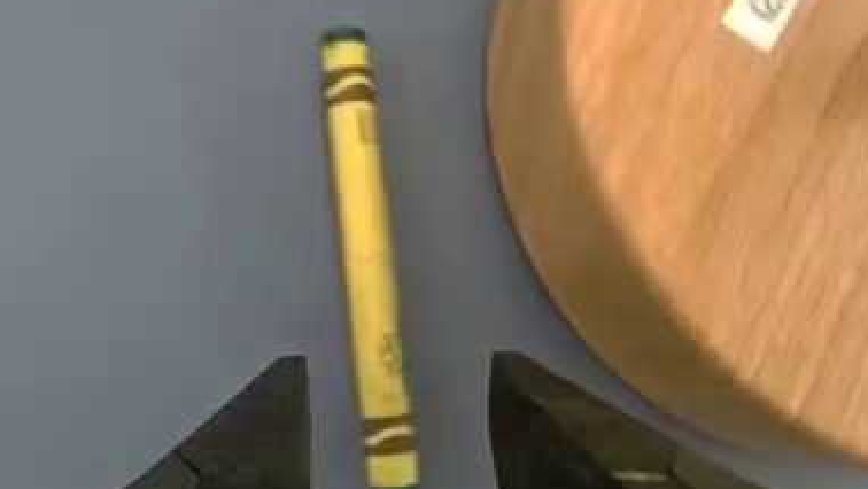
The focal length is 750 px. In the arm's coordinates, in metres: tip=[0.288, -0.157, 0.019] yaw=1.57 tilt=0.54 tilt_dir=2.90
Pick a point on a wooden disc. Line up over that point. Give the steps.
Wooden disc: pixel (784, 205)
Spot straight below the gripper: (376, 404)
Offset right in the picture ≈ 0.059 m
Offset up in the picture ≈ 0.030 m
Picture right, in the arm's axes = (cos(yaw), sin(yaw)) = (cos(1.57), sin(1.57)) = (0.001, 1.000)
Picture up, in the arm's axes = (-sin(yaw), cos(yaw)) = (-1.000, 0.001)
Move = offset right * picture right + offset up * picture up = 0.059 * (0.001, 1.000) + 0.030 * (-1.000, 0.001) = (-0.030, 0.059) m
New position = tip + move = (0.288, -0.157) + (-0.030, 0.059) = (0.258, -0.098) m
Length of the move = sqrt((-0.030)^2 + 0.059^2) = 0.066 m
Lined up already (within 0.02 m)? 0.066 >= 0.02, so no
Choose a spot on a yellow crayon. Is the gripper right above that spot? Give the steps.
Yellow crayon: pixel (391, 462)
Spot straight below the gripper: (376, 404)
Offset right in the picture ≈ 0.003 m
Offset up in the picture ≈ -0.010 m
Picture right, in the arm's axes = (cos(yaw), sin(yaw)) = (cos(1.57), sin(1.57)) = (0.001, 1.000)
Picture up, in the arm's axes = (-sin(yaw), cos(yaw)) = (-1.000, 0.001)
Move = offset right * picture right + offset up * picture up = 0.003 * (0.001, 1.000) + (-0.010) * (-1.000, 0.001) = (0.010, 0.003) m
New position = tip + move = (0.288, -0.157) + (0.010, 0.003) = (0.298, -0.154) m
Length of the move = sqrt(0.010^2 + 0.003^2) = 0.010 m
Lined up (within 0.02 m)? 0.010 < 0.02, so yes
